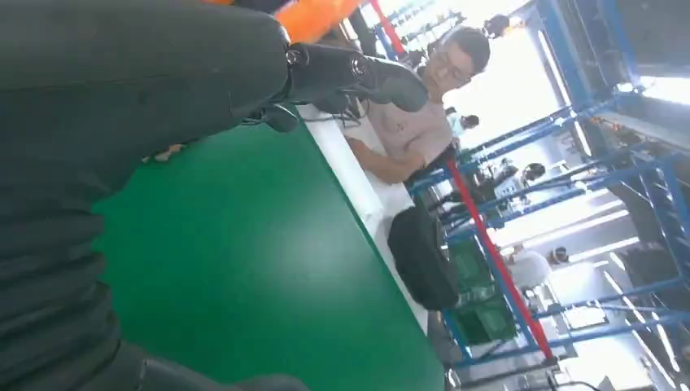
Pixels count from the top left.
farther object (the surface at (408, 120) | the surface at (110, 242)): the surface at (408, 120)
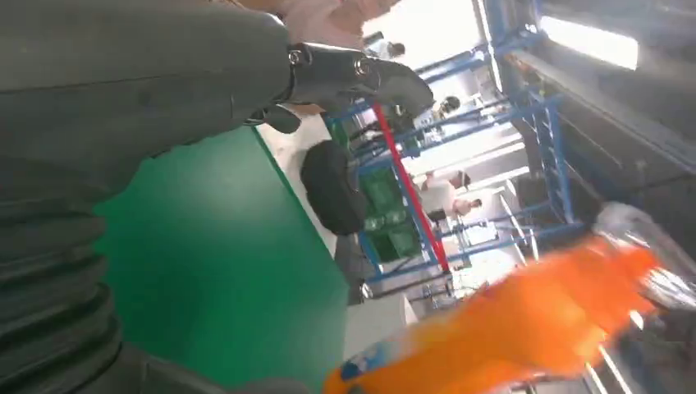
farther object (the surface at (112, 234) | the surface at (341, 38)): the surface at (341, 38)
